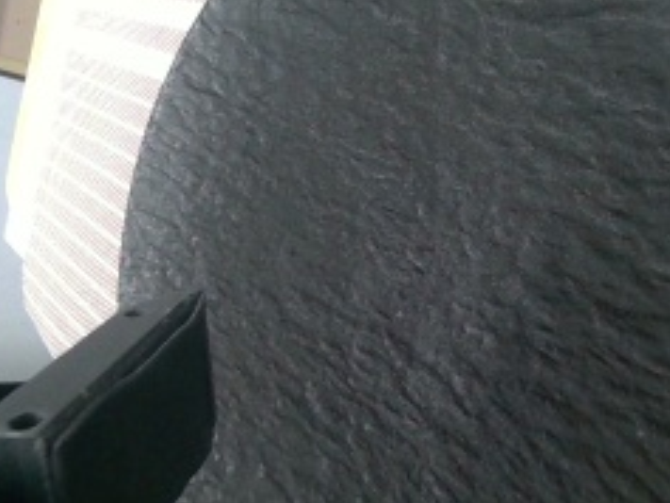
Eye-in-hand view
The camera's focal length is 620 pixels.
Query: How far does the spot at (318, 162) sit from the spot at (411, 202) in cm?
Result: 3.9 centimeters
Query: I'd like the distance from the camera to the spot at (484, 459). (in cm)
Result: 12.7 centimeters
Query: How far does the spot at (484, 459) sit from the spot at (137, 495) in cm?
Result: 7.6 centimeters
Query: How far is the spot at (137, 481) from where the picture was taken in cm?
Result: 7.7 centimeters
